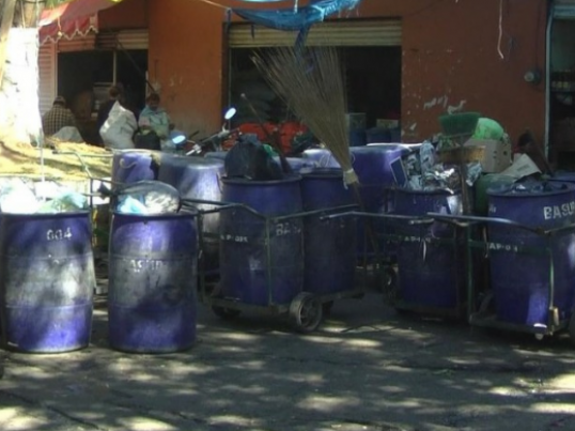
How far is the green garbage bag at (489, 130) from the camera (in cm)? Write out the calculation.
Endpoints: (472, 135), (506, 135)
True size ≈ 34.7 cm
Size in the image = 506 - 472 = 34 px
Focal length ≈ 1100 px
Depth = focal length × true size / size in the image = 1100 × 34.7 / 34 = 1122.6 cm
